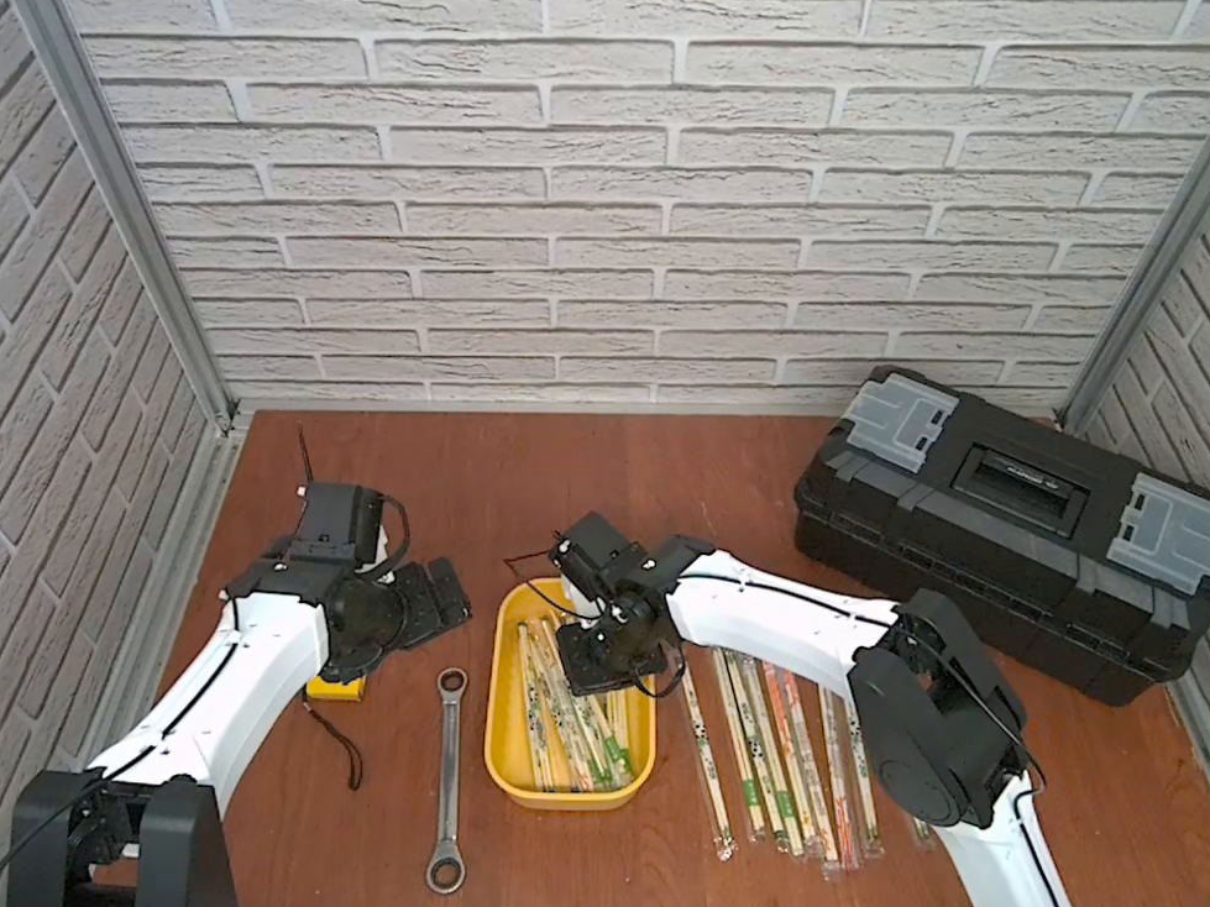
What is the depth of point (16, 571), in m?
0.838
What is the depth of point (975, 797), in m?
0.563
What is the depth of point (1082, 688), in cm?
96.8
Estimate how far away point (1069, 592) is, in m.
0.871
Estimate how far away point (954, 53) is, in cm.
90.4
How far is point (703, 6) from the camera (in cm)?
86.2
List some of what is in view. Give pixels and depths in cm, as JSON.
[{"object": "black plastic toolbox", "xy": [1105, 572], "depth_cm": 86.0}]
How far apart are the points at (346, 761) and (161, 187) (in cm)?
67.1
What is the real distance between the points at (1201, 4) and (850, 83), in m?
0.329
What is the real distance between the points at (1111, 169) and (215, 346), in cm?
111.1
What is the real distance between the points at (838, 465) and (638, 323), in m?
0.353
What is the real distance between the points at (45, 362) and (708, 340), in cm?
75.8
